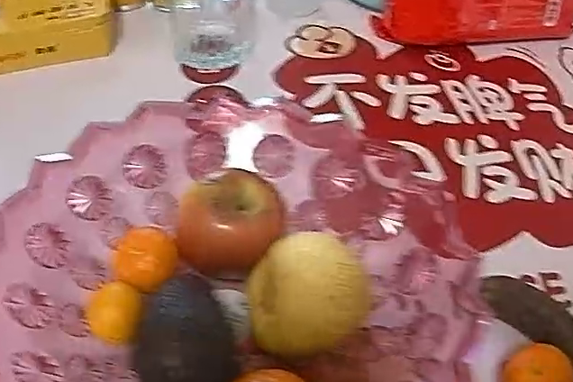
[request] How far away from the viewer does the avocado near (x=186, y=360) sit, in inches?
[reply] about 10.5 in
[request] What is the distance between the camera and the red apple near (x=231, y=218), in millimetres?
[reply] about 309 mm
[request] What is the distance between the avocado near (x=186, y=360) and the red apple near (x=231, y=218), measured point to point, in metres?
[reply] about 0.087 m
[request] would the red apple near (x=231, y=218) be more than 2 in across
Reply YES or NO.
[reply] YES
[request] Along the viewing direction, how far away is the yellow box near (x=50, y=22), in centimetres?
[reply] about 48.3 cm
